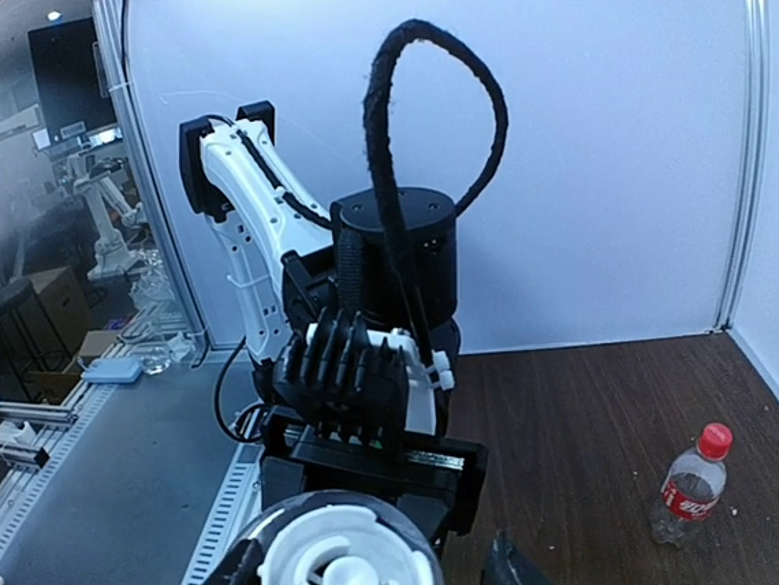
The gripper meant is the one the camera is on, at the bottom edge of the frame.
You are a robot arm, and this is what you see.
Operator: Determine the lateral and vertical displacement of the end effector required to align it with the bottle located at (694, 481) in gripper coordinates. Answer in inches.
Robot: 12.0 inches to the right, then 7.5 inches down.
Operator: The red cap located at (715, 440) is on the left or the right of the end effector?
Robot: Right.
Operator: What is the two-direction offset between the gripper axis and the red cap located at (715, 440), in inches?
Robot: 12.0 inches to the right, then 5.6 inches down.
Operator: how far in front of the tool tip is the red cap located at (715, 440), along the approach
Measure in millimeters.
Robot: 190 millimeters.
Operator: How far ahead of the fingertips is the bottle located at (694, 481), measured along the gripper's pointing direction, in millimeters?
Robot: 191 millimeters.
